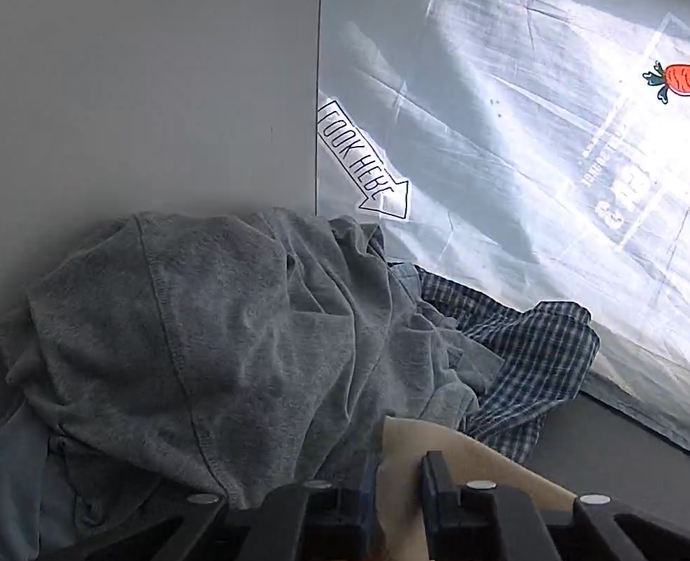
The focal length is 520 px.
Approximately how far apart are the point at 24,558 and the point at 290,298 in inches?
8.87

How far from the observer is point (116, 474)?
0.806 feet

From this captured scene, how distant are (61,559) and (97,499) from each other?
0.21 metres

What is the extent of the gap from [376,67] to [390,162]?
9.6 centimetres

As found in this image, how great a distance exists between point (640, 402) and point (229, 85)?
1.528 feet

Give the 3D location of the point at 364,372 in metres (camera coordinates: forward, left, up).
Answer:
(0.310, -0.011, -0.055)

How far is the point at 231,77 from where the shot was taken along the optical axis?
1.169ft

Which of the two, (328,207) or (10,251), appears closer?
(10,251)

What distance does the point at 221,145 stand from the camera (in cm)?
36.7

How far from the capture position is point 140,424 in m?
0.24

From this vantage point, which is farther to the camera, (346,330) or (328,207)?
(328,207)

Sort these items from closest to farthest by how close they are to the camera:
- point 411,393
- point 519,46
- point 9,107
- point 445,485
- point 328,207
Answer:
point 445,485 < point 9,107 < point 411,393 < point 519,46 < point 328,207

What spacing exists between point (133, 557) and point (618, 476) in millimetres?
426

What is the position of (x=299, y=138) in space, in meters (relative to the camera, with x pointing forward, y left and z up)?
(0.437, 0.040, 0.122)

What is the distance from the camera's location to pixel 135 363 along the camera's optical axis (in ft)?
0.80

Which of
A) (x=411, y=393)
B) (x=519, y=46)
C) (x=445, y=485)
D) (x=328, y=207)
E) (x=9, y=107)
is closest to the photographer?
(x=445, y=485)

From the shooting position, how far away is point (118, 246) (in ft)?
0.89

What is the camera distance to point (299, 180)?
0.45 m

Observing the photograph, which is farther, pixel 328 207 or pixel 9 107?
pixel 328 207

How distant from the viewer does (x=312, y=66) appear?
42.3 centimetres

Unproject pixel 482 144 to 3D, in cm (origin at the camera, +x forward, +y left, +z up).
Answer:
(48.1, -13.0, 13.4)

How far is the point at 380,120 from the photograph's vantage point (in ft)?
1.59

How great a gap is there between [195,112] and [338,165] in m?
0.19
